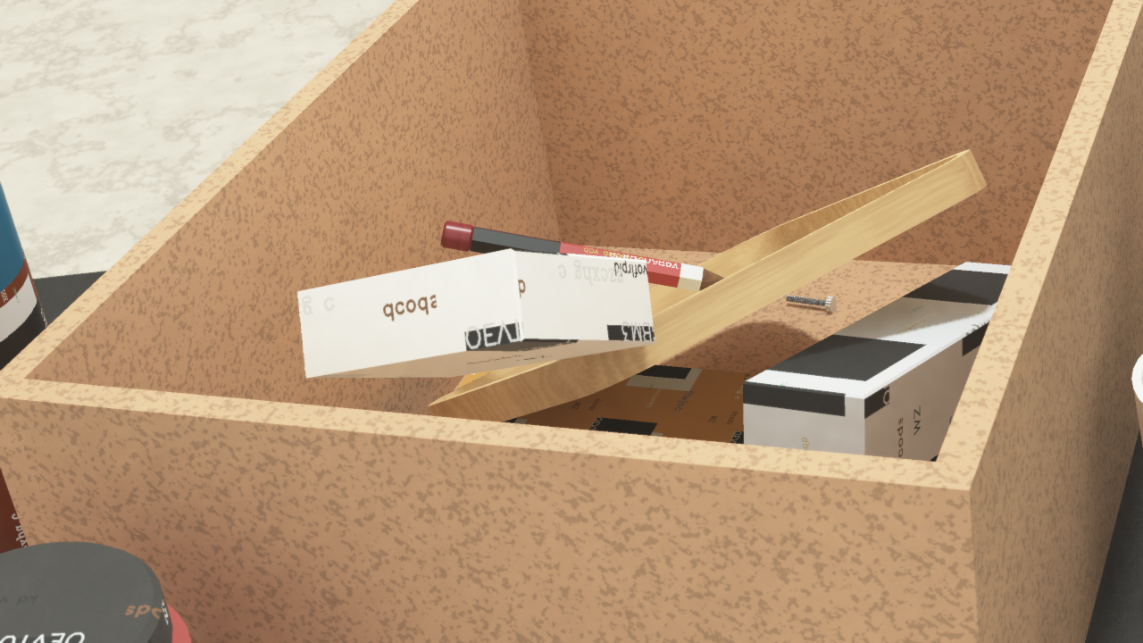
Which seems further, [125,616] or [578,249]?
[578,249]

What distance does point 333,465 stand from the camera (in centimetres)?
57.6

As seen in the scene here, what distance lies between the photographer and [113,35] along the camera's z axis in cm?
334.5

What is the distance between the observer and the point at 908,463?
0.513 meters

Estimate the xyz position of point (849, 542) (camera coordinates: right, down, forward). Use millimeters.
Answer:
(71, 56, 522)

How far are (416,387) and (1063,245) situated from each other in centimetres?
33.6

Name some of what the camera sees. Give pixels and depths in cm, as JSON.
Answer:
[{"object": "box", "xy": [475, 315], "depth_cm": 60.1}]

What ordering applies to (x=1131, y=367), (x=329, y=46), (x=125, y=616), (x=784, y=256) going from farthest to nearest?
(x=329, y=46), (x=1131, y=367), (x=784, y=256), (x=125, y=616)

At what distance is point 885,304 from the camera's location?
90.3cm

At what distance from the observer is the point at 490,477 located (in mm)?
556

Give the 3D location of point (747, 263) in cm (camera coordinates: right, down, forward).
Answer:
(7.6, -2.5, 88.0)

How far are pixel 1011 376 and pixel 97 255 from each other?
2.240 metres

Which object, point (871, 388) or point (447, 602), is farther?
point (871, 388)

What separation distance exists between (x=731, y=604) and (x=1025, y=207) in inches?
15.74

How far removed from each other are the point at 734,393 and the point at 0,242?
0.941 ft

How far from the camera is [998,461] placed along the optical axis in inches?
21.00

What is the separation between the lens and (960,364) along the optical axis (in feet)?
2.375

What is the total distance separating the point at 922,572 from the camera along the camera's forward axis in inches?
20.43
